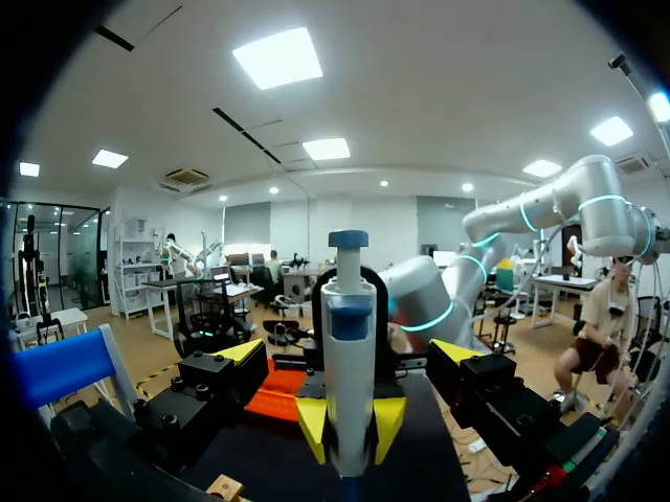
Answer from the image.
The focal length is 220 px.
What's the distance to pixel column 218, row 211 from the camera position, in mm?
It's 5696 millimeters away.
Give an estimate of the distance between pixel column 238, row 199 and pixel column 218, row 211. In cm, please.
~134.9 centimeters
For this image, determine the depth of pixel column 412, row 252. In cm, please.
Roughly 514.5 centimeters from the viewpoint.
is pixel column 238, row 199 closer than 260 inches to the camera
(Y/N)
Y.
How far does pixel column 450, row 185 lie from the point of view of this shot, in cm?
413.0 centimeters.
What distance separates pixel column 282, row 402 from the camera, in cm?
Around 38.2 centimeters.
